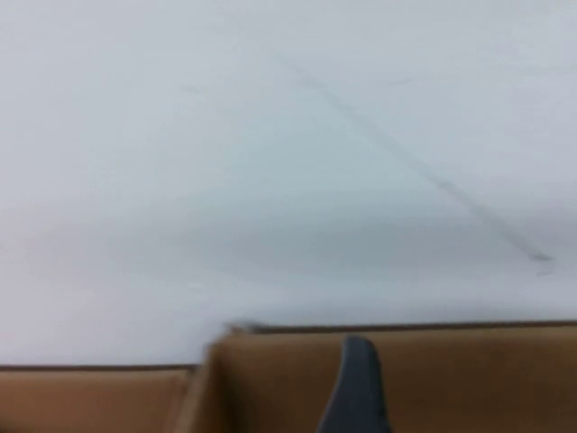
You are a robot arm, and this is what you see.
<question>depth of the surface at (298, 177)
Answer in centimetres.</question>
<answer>The camera is 22.4 cm from the surface at (298, 177).</answer>
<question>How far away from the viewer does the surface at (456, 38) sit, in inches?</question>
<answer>It's about 7.6 in away.</answer>
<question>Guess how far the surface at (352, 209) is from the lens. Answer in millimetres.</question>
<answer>228 mm.</answer>
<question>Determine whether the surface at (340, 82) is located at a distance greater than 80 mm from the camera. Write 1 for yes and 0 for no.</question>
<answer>1</answer>
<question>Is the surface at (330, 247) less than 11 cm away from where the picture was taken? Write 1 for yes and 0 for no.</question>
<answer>0</answer>
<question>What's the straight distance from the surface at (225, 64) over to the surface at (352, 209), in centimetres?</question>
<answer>I get 7.7 cm.</answer>
